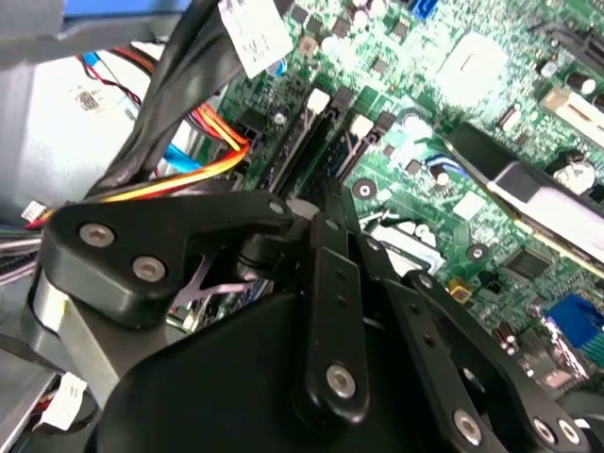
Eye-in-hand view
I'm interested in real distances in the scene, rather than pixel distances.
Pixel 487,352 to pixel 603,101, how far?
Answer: Just about 13.0 cm.
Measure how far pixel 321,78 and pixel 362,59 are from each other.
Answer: The distance is about 1.9 cm.
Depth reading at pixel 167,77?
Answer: Roughly 10.5 cm from the viewpoint.
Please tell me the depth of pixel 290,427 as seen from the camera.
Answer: 6.0 cm from the camera.
